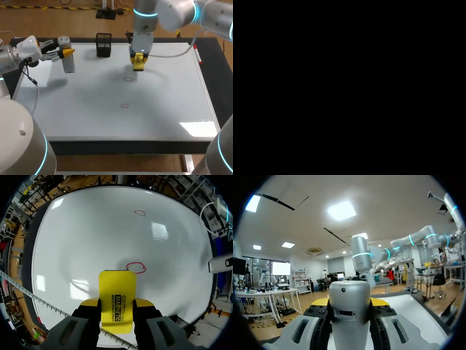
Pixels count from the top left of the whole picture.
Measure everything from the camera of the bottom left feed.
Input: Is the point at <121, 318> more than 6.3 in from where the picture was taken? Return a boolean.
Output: False
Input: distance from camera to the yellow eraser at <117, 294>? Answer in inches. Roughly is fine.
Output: 4 in
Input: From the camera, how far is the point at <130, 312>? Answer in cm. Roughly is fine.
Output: 9 cm
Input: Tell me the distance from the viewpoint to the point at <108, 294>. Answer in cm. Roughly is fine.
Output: 9 cm
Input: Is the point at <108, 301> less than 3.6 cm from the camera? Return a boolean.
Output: False
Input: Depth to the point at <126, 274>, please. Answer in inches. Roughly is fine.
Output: 4 in
